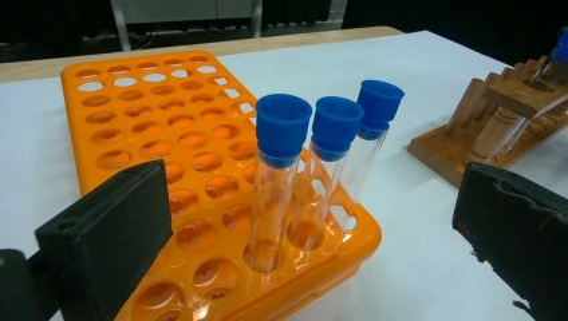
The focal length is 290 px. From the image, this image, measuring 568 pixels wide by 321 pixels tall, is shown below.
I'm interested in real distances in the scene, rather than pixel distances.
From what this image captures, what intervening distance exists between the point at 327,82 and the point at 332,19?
2.56 metres

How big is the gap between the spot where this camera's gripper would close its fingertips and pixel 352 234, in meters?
0.05

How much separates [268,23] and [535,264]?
99.04 inches

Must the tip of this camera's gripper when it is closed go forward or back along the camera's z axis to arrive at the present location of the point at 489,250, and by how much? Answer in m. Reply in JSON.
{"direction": "back", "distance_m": 0.039}

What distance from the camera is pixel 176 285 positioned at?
11.5 centimetres

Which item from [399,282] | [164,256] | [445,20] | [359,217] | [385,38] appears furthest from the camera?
[445,20]

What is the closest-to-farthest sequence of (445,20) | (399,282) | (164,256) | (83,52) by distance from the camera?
1. (164,256)
2. (399,282)
3. (445,20)
4. (83,52)

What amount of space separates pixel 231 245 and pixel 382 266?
107mm

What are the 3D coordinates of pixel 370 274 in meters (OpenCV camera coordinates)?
(0.054, 0.071, 0.181)

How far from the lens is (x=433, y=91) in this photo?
0.39 metres

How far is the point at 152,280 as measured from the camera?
0.12 metres

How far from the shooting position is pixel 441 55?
509mm

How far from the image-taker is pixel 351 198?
0.14 m

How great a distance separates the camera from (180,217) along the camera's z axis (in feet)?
0.46

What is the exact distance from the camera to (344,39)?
56.9 centimetres

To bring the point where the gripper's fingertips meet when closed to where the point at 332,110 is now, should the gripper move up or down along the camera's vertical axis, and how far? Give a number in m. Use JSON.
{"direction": "up", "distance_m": 0.025}

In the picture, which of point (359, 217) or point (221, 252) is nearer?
point (221, 252)

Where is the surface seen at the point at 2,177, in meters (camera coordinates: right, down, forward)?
(-0.197, 0.011, 0.201)

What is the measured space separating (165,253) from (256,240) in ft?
0.14

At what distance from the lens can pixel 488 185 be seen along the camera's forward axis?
7.4cm

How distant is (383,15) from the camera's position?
1257mm

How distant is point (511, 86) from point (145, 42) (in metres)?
2.04

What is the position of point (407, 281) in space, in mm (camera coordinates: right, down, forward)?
(77, 75, 180)

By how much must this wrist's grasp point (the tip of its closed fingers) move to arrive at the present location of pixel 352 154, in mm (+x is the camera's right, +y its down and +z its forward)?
(20, -10, 10)

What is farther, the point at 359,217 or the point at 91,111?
the point at 91,111

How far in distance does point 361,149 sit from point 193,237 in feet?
0.28
